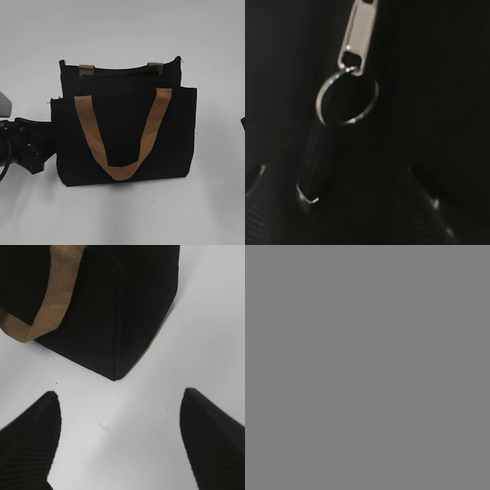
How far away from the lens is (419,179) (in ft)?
0.36

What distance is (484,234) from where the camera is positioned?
3.32 inches

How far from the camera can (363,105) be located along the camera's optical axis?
111mm

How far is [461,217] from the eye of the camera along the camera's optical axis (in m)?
0.09

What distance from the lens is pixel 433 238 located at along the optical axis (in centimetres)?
8.7

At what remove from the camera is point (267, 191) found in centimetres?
10.4

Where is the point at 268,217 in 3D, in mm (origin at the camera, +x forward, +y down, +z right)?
(108, 28, -30)

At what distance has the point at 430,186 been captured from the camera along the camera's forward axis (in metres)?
0.11

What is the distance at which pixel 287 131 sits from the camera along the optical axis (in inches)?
5.16

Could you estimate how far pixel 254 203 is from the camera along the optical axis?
9.1 cm
